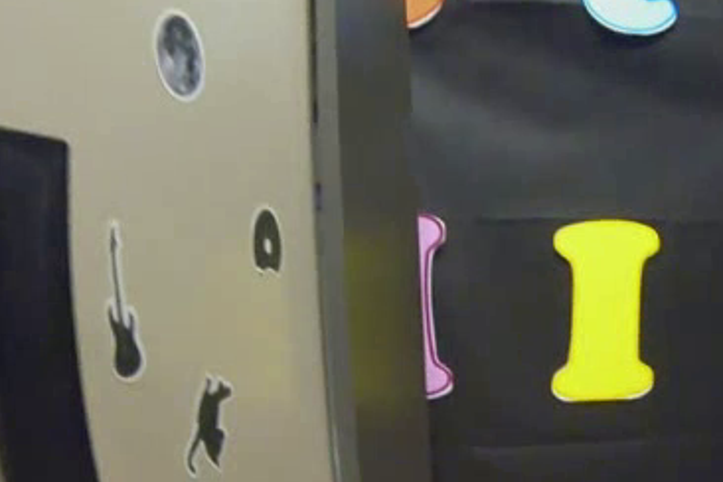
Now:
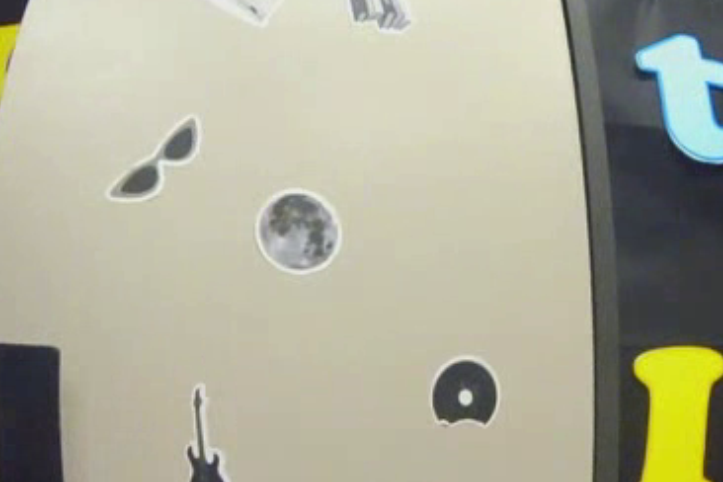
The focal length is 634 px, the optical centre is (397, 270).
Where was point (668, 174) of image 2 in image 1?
[593, 48]
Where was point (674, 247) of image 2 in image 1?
[605, 120]
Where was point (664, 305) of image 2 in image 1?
[595, 178]
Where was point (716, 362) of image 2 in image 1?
[648, 238]
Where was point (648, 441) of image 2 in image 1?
[573, 319]
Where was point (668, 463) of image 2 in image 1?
[598, 344]
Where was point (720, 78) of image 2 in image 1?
out of view
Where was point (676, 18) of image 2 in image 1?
out of view
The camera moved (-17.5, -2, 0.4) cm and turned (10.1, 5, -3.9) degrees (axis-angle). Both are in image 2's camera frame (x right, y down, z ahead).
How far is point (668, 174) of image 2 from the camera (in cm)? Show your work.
Match in image 1: (593, 48)
Lens distortion: too large to triangulate
Depth ≈ 82.4 cm
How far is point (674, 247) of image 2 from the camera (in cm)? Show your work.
Match in image 1: (605, 120)
Lens distortion: too large to triangulate
Depth ≈ 80.7 cm
